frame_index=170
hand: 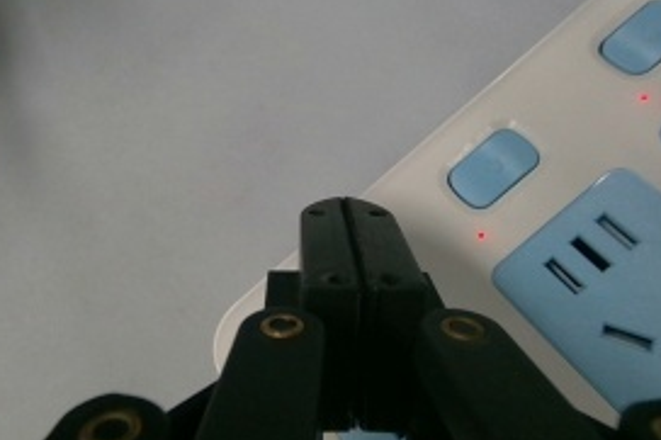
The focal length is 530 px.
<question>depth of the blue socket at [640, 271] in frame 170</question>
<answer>Somewhere near 95 mm.</answer>
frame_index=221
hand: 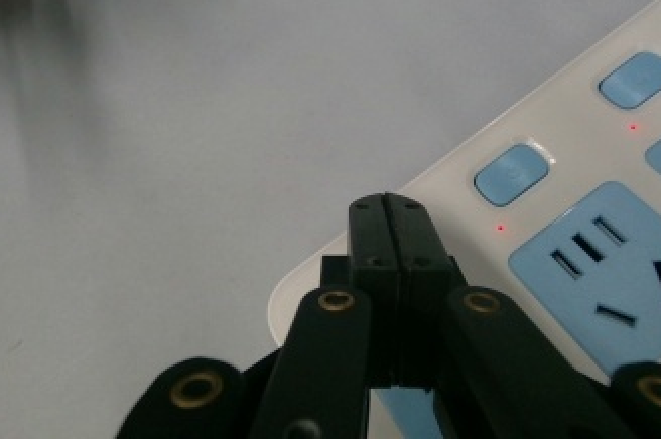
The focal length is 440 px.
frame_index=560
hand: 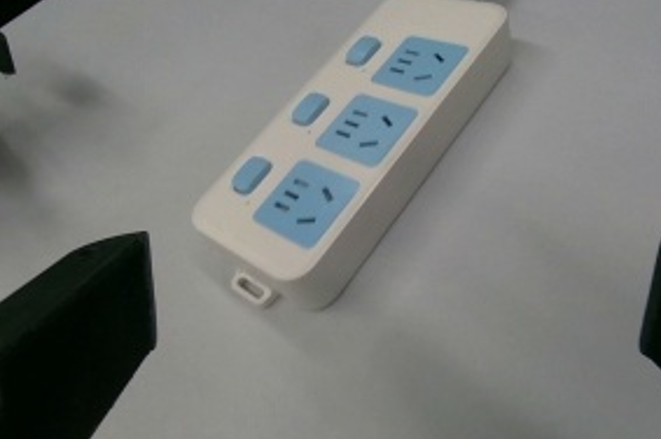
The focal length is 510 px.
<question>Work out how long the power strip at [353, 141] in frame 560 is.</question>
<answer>I'd put the power strip at [353, 141] in frame 560 at 177 mm.</answer>
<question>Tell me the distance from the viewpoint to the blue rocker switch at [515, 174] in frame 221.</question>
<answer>Close to 113 mm.</answer>
